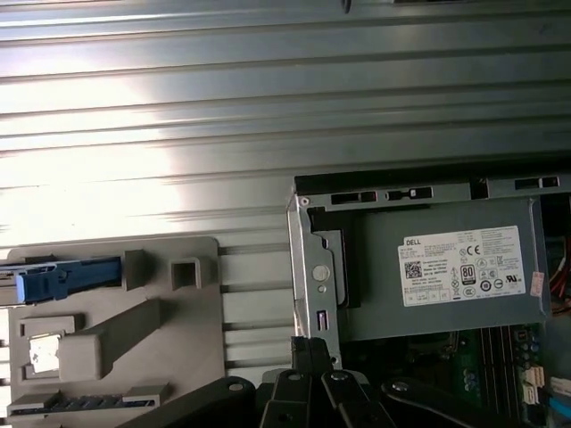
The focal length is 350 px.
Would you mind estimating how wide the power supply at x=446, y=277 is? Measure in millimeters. 78
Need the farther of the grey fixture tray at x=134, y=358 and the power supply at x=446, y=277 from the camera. grey fixture tray
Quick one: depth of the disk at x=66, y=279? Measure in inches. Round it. 10
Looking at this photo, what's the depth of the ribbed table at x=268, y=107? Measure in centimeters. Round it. 38
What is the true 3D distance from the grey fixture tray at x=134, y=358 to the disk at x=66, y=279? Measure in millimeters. 154
